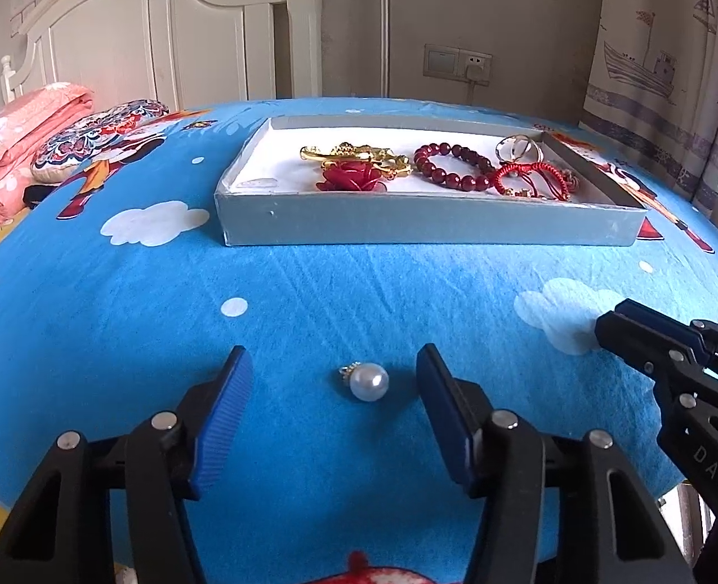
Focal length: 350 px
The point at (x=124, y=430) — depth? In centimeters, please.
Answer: 10.0 cm
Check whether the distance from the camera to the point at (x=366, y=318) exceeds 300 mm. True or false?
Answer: false
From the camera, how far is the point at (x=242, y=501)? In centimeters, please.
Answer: 8.9 cm
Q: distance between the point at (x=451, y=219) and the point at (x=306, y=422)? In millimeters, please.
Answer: 127 mm
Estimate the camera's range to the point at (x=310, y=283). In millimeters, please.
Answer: 165 mm
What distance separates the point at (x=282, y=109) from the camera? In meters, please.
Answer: 0.429 m
